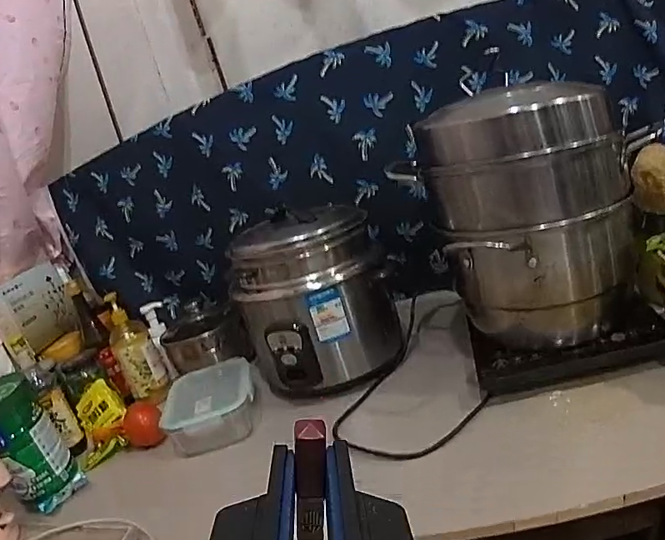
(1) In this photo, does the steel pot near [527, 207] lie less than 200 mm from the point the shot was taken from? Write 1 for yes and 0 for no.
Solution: 0
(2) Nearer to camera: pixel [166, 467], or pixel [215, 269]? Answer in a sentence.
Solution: Pixel [166, 467] sits closer.
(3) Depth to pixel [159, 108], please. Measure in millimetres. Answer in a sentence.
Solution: Its depth is about 1094 mm.
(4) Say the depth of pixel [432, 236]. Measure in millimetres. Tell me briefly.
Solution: 1019 mm, roughly.
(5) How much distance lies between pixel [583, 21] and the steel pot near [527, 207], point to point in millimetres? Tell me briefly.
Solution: About 528 mm, straight-line.
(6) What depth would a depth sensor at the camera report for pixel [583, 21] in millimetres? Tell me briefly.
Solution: Approximately 805 mm.
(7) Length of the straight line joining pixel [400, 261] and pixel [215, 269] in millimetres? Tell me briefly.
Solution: ~398 mm
